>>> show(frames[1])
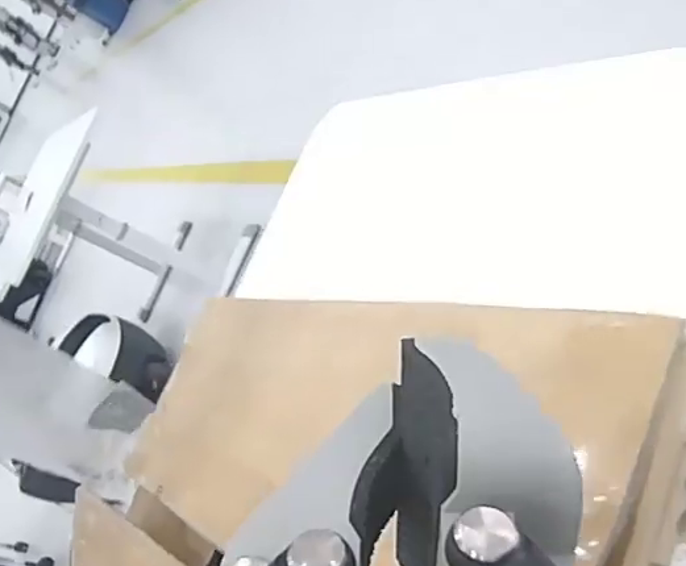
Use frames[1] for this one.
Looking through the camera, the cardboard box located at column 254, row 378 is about 31 centimeters away.
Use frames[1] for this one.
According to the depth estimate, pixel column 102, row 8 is 562 centimeters from the camera.
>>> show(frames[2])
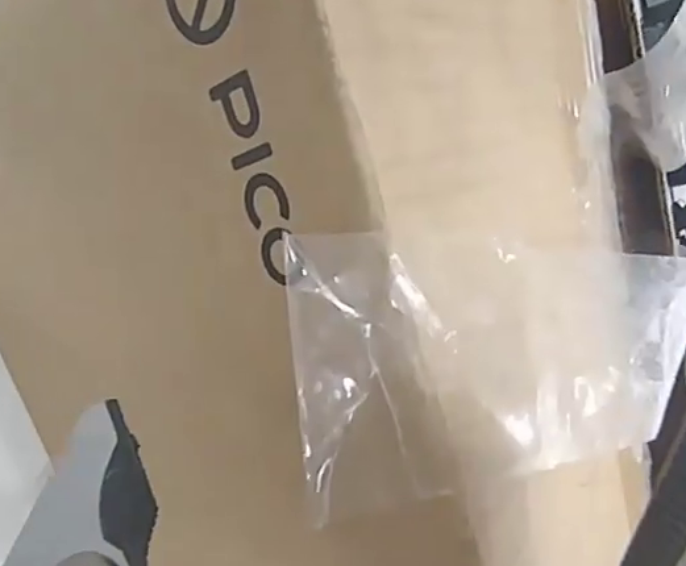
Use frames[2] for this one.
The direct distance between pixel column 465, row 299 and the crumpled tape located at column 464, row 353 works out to 1 centimeter.
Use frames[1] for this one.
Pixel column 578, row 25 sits 150 centimeters from the camera.
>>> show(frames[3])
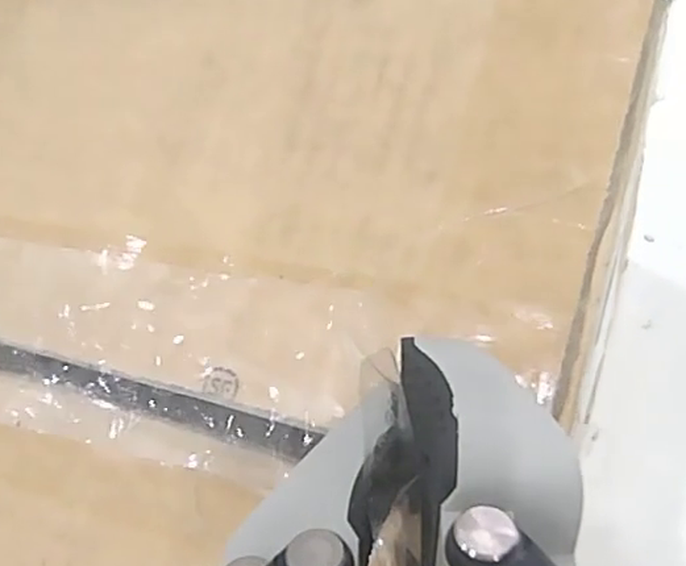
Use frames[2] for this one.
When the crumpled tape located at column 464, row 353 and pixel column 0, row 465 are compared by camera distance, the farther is pixel column 0, row 465.
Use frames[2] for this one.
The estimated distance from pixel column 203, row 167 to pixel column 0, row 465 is 14 centimeters.
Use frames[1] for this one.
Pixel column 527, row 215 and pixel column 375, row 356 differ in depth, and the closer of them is pixel column 375, row 356.
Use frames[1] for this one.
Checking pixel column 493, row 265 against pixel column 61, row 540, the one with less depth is pixel column 493, row 265.
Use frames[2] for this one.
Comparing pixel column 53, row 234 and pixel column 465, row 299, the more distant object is pixel column 53, row 234.
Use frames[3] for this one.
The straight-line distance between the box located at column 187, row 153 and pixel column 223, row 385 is 7 centimeters.
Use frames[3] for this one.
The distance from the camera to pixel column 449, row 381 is 10 centimeters.
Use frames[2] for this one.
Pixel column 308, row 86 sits 12 centimeters from the camera.
